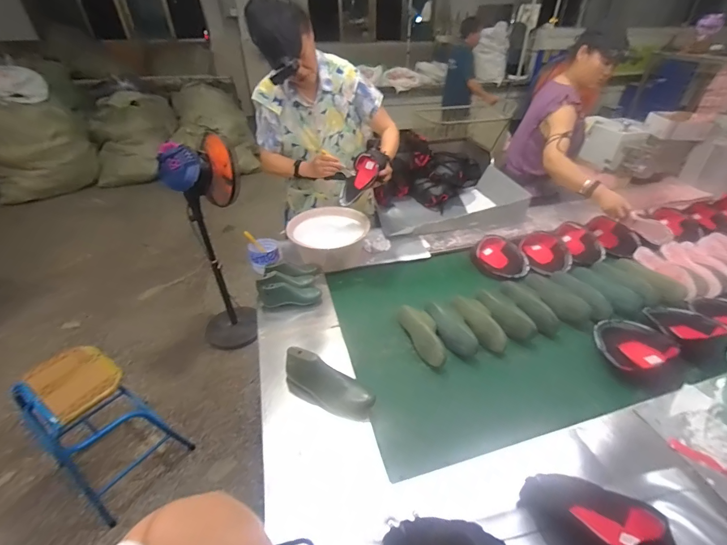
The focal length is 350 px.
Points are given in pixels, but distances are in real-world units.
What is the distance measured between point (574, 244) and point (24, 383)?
2.09 metres

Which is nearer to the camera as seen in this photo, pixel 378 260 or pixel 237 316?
pixel 378 260

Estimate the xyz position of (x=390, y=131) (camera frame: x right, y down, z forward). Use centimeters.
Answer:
(10.7, -55.8, 139.4)

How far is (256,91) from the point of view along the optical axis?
132.3 centimetres

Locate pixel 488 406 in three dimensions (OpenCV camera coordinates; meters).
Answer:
(0.310, 0.333, 0.842)

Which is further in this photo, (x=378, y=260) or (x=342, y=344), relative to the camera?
(x=378, y=260)

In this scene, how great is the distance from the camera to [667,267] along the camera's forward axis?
1.25 metres

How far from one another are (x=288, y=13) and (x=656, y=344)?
1437mm

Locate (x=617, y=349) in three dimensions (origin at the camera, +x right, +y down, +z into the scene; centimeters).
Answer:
(73.0, 22.0, 96.6)

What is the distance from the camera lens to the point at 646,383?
0.87 meters

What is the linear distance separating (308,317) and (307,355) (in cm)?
27.0

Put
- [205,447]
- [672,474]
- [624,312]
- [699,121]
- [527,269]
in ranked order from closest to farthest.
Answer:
[672,474] < [624,312] < [527,269] < [205,447] < [699,121]

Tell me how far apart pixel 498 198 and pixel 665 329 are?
955 millimetres

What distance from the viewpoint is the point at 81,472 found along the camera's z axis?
1.46m

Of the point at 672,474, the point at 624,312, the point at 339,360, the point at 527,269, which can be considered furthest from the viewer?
the point at 527,269

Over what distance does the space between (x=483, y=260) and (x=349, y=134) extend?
0.72 m

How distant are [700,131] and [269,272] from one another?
89.65 inches

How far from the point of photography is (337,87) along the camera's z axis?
1.31 meters

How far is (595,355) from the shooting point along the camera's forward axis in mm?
973

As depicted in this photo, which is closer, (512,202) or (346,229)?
(346,229)

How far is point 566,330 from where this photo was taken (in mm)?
1064

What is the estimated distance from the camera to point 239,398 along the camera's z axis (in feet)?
5.70

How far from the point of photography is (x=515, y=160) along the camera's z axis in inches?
69.74
